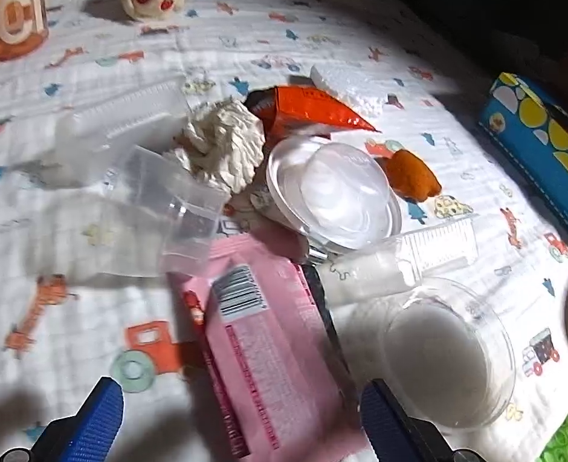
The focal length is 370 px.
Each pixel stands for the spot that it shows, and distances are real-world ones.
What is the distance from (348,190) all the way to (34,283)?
0.191 m

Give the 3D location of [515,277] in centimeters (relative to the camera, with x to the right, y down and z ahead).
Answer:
(19.2, 3.0, 26.3)

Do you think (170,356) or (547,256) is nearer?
(170,356)

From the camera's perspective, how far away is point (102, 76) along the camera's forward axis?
284mm

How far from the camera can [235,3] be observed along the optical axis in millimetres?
460

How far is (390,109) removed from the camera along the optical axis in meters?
0.365

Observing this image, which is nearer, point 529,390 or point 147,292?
point 147,292

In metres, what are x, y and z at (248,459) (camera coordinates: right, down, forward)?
(-0.013, 0.093, 0.131)

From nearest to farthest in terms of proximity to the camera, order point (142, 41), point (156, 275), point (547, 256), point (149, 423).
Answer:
1. point (149, 423)
2. point (156, 275)
3. point (547, 256)
4. point (142, 41)

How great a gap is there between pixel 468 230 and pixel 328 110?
106mm

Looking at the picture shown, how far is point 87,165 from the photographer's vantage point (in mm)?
194

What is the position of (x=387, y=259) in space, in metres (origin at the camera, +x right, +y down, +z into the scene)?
(0.052, 0.013, 0.182)

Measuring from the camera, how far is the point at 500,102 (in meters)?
0.368

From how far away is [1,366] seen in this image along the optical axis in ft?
0.435

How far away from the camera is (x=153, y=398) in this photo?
14.9cm

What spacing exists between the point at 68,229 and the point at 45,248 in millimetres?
18

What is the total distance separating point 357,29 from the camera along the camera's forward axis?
1.662 feet

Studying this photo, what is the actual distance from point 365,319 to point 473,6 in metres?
0.757

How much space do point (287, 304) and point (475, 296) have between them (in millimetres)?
149

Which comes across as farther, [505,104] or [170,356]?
[505,104]

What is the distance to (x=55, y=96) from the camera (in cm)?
25.7

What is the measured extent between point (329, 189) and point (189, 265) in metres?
0.095

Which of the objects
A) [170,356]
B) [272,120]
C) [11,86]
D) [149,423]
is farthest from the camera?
[11,86]
